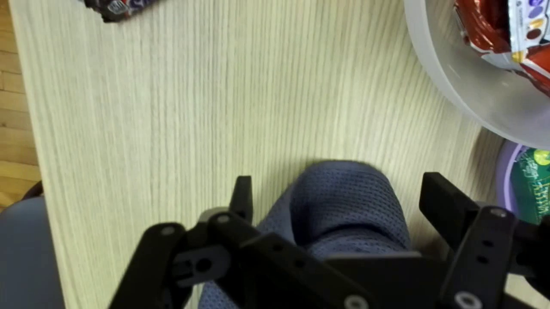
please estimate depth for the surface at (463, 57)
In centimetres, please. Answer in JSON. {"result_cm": 24.9}
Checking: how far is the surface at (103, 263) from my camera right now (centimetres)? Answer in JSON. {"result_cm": 31.7}
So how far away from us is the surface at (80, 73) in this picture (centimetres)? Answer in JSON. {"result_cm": 25.6}
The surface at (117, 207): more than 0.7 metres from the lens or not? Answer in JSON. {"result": false}
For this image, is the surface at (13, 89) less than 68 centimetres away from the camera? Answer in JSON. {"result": false}
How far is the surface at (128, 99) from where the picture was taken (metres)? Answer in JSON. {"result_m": 0.263}
